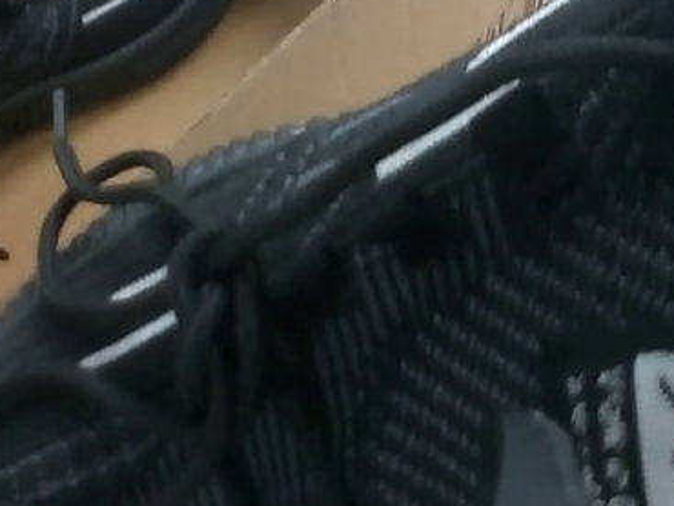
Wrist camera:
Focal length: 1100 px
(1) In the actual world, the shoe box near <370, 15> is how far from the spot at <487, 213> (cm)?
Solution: 19.5 centimeters
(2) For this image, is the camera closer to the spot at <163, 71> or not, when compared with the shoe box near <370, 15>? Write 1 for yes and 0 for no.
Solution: 0
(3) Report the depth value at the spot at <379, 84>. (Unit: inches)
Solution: 14.7 inches
